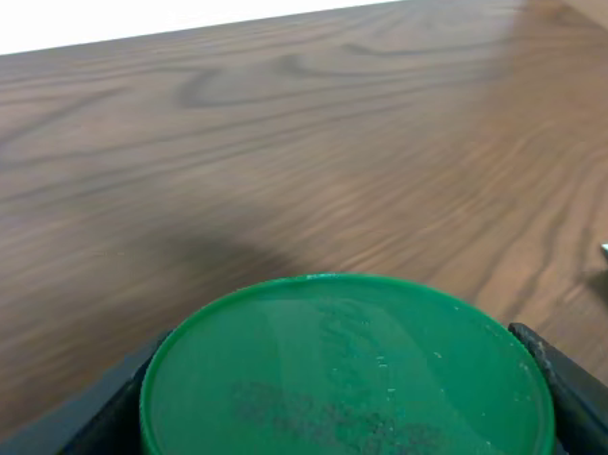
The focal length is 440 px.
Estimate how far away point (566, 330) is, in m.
0.26
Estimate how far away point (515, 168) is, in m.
0.35
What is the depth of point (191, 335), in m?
0.07
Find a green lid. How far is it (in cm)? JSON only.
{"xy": [323, 365], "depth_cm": 6.9}
